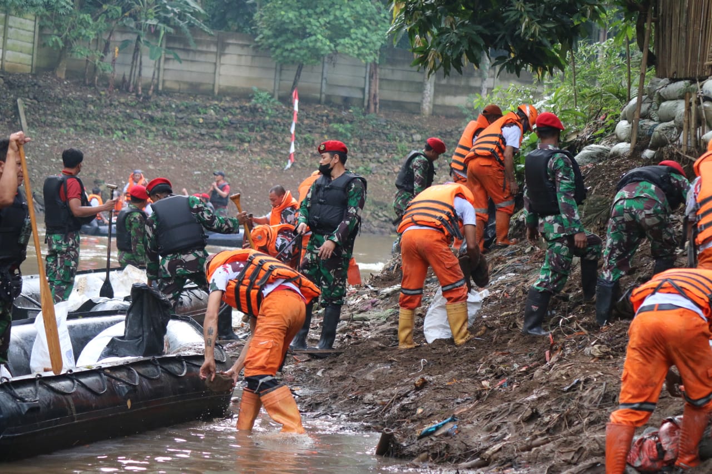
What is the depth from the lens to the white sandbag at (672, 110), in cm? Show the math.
Edge pixels: (657, 110), (683, 110)
Actual size across the line of sight ≈ 26.5 cm
Size in the image = 683 - 657 = 26 px
Focal length ≈ 1830 px
Distance = focal length * actual size / size in the image = 1830 * 26.5 / 26 = 1865.2 cm
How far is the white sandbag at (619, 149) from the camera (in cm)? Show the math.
Edge pixels: (610, 149), (630, 149)
Actual size across the line of sight ≈ 22.2 cm
Size in the image = 630 - 610 = 20 px
Distance = focal length * actual size / size in the image = 1830 * 22.2 / 20 = 2031.3 cm
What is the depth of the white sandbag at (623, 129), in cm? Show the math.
Edge pixels: (623, 120), (623, 141)
Actual size across the line of sight ≈ 24.2 cm
Size in the image = 141 - 120 = 21 px
Distance = focal length * actual size / size in the image = 1830 * 24.2 / 21 = 2108.9 cm
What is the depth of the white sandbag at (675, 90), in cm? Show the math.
Edge pixels: (658, 94), (694, 86)
Actual size across the line of sight ≈ 37.3 cm
Size in the image = sqrt((694 - 658)^2 + (94 - 86)^2) = 37 px
Distance = focal length * actual size / size in the image = 1830 * 37.3 / 37 = 1844.8 cm
